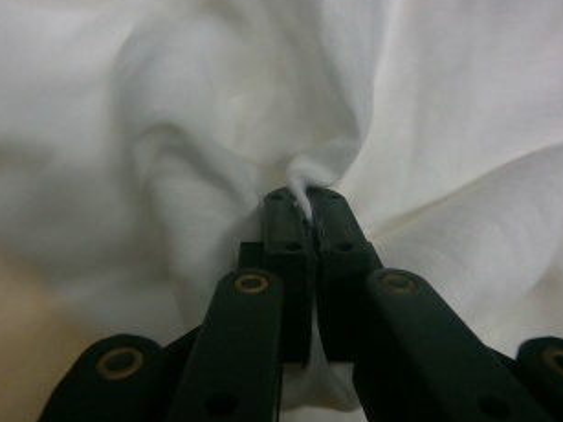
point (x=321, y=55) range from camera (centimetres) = 16
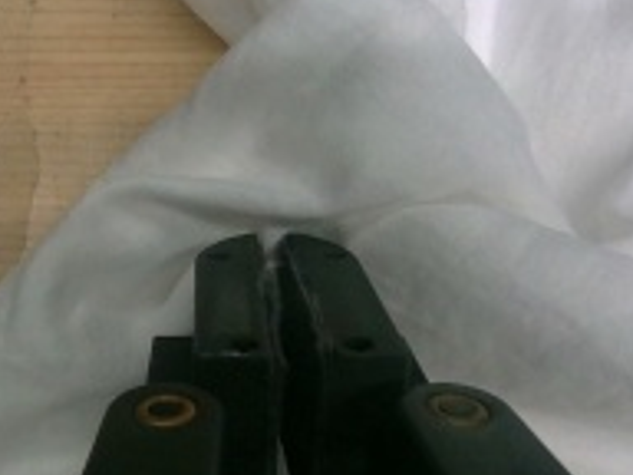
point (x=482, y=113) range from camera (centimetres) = 12
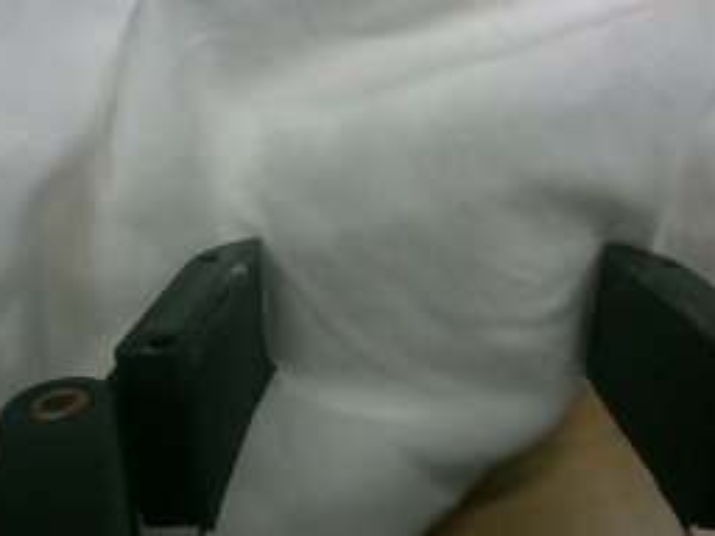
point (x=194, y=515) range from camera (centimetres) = 7
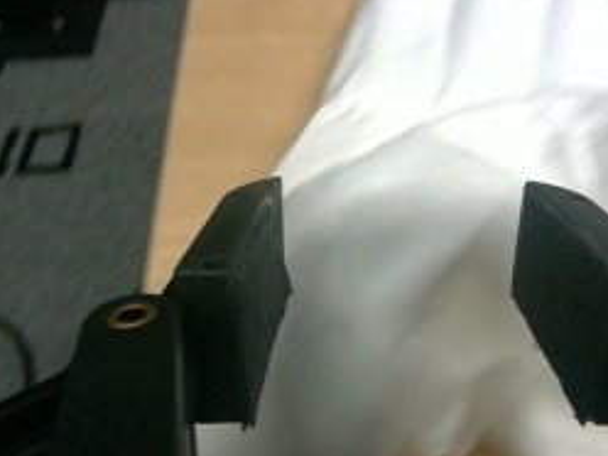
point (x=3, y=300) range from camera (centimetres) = 93
